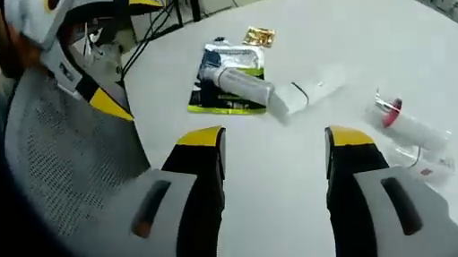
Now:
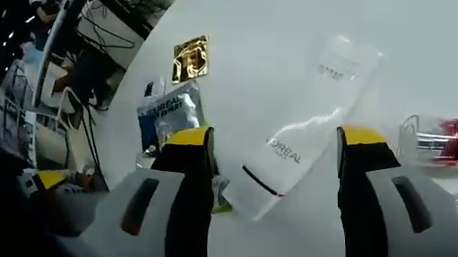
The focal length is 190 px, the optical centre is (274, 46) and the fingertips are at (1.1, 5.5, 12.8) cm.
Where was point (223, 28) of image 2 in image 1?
[286, 32]
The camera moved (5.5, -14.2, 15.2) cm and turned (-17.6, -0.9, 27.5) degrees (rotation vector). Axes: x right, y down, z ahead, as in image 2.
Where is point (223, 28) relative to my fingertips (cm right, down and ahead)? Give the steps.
Same point in image 1: (286, 32)
Lens distortion: small
Corrected for the turn = (286, 32) rotated by (17.6, 0.9, -27.5) degrees = (267, -33)
Parallax in y = -33 - 28 = -61 px
Pixels from centre = -33 - 46 = -79 px
Depth = (focal length · move down - pixels from centre · move ahead) / parallax = (190 · (-14.2) - (-79) · 15.2) / (-61) = (-2698 - (-1200.8)) / (-61) = -1497.2 / (-61) = 24.5 cm
Right of the camera ≈ -6.8 cm
Down from the camera ≈ -2.4 cm
Offset = (right, down, depth) - fingertips = (-6.8, -2.4, 24.5) - (1.1, 5.5, 12.8) = (-7.9, -7.9, 11.7) cm
If I closed now, would that point be between the fingertips? no
